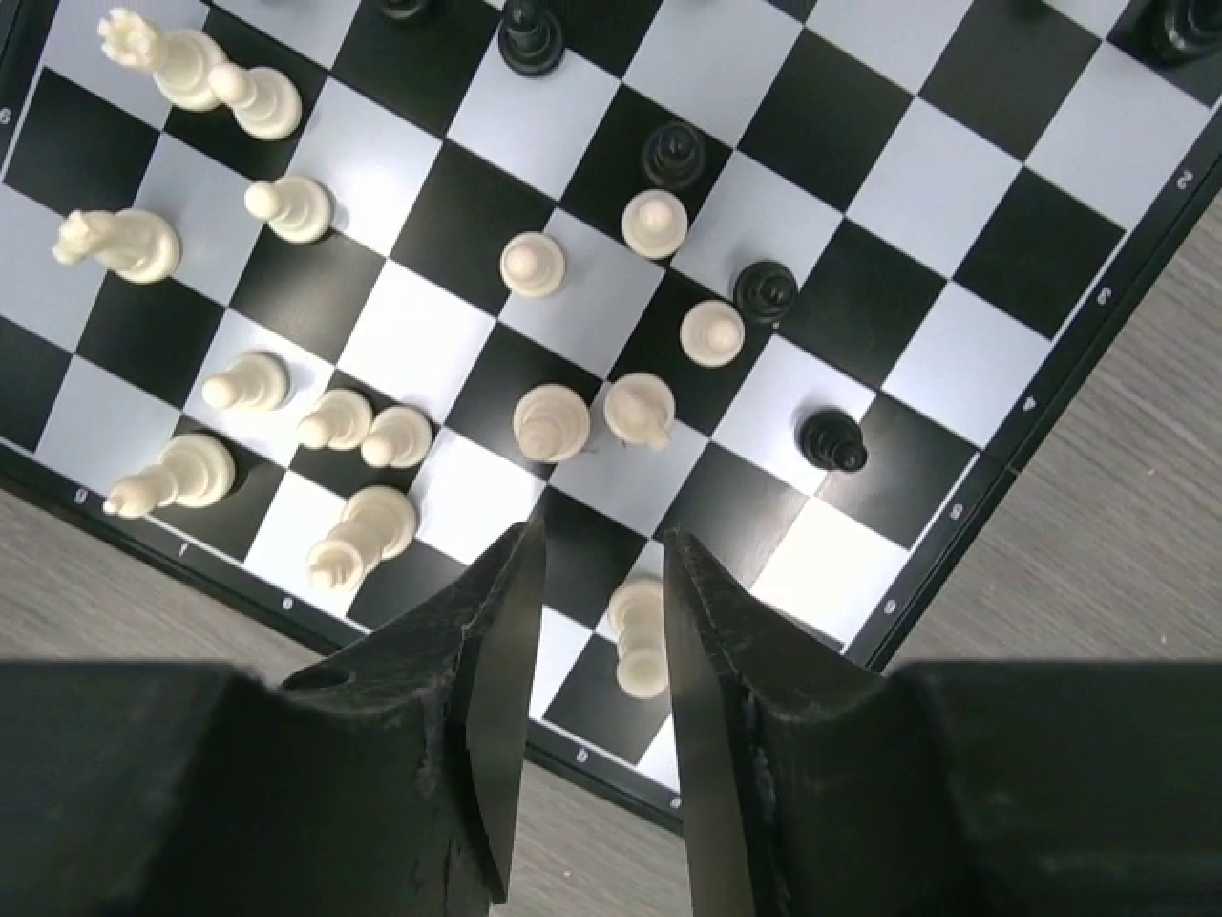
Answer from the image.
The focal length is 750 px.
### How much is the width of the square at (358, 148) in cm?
3.1

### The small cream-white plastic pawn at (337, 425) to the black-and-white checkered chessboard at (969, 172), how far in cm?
16.4

